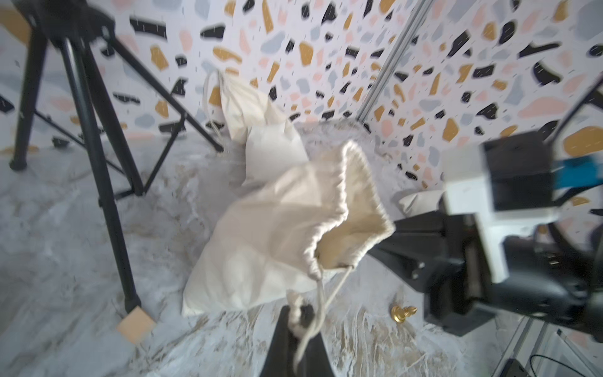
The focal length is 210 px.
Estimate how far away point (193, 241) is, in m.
0.379
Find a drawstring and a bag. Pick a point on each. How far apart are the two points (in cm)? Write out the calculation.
Drawstring: pixel (304, 334), depth ≈ 7.3 cm
Bag: pixel (260, 127), depth ≈ 45.3 cm
Offset in the image plane ≈ 19.9 cm
Depth offset = 45.3 − 7.3 = 38.0 cm
Straight-line distance = √(offset in the image plane² + depth offset²) = √(19.9² + 38.0²) = 42.9 cm
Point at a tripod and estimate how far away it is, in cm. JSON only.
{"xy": [70, 24], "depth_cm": 18.0}
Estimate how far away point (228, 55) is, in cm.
45.4
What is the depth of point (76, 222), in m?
0.340
